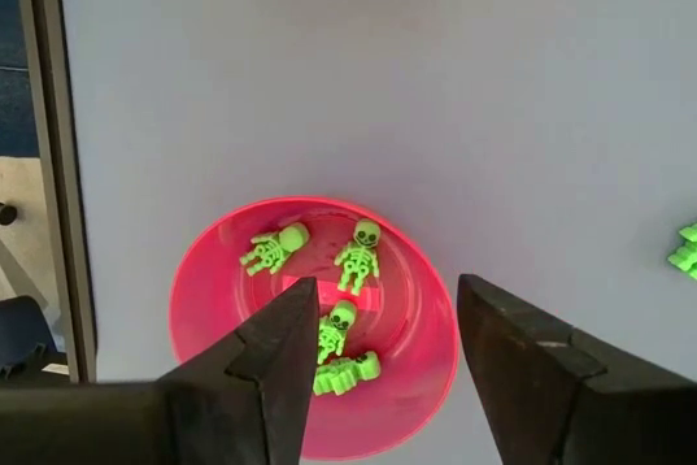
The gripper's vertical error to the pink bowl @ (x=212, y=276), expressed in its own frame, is 0.031 m down.
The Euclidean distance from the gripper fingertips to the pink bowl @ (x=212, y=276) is 0.108 m.
